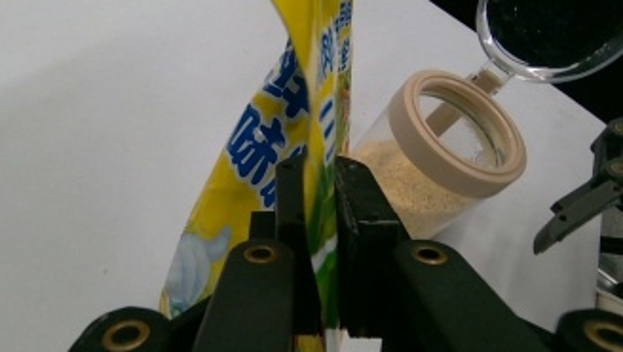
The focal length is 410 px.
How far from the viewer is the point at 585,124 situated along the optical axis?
1.614ft

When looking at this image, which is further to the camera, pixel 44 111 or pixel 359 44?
pixel 359 44

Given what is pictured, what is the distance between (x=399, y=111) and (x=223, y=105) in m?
0.132

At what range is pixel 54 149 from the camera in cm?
22.5

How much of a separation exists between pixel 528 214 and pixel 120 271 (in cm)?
32.5

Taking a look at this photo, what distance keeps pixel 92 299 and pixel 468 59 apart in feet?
1.434

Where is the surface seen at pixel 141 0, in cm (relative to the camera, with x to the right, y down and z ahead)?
(-13.7, -14.0, 32.2)

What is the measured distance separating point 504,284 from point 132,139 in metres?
0.278

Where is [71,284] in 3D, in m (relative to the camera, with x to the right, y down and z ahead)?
(-0.118, 0.053, 0.191)

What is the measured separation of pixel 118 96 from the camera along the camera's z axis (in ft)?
0.864

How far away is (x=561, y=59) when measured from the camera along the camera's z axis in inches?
9.66

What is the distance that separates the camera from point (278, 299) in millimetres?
63

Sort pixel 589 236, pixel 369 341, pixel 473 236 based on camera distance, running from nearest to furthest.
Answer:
pixel 369 341 < pixel 473 236 < pixel 589 236

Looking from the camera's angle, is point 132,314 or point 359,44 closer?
point 132,314

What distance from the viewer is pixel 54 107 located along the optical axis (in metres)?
0.240

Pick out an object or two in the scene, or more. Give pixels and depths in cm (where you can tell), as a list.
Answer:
- jar (447, 156): 21.0 cm
- pouch (293, 80)

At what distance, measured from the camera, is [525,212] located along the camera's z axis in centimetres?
36.5

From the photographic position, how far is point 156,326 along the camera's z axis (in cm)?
5.8
